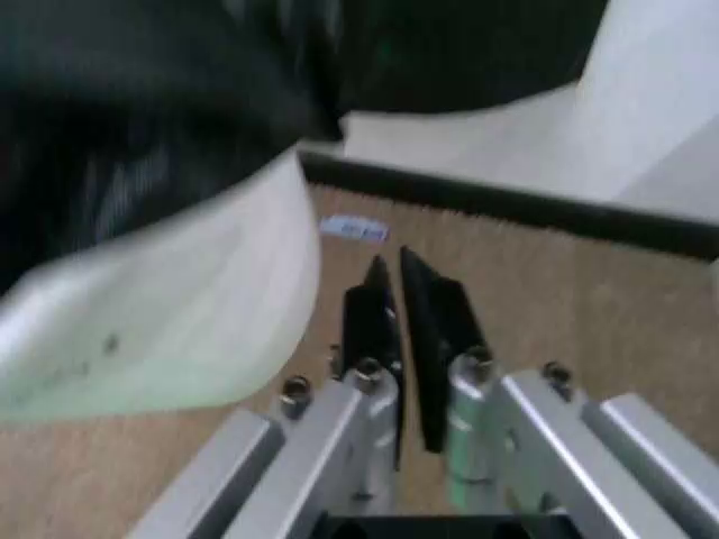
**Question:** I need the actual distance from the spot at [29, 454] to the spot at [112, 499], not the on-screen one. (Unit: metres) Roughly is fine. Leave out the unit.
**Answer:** 0.14

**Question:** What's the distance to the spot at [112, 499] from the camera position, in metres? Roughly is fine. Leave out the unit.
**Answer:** 0.45

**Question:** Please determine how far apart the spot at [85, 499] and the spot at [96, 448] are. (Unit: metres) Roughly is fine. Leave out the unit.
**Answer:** 0.05

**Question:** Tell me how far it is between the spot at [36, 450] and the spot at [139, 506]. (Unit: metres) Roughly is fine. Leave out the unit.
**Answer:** 0.18

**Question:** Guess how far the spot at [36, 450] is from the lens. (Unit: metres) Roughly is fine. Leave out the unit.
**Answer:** 0.49

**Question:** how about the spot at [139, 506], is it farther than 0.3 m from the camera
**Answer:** yep

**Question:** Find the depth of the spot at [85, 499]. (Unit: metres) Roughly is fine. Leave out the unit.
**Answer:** 0.46

